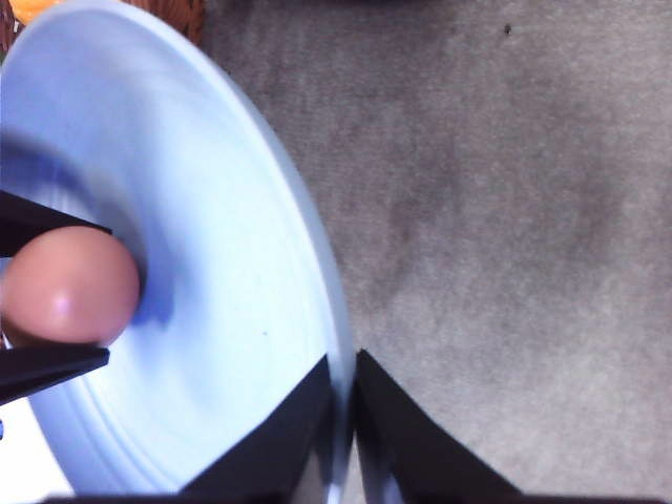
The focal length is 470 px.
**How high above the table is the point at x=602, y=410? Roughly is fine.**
Its height is 0.00 meters.

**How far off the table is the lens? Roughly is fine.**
It's 0.19 meters up.

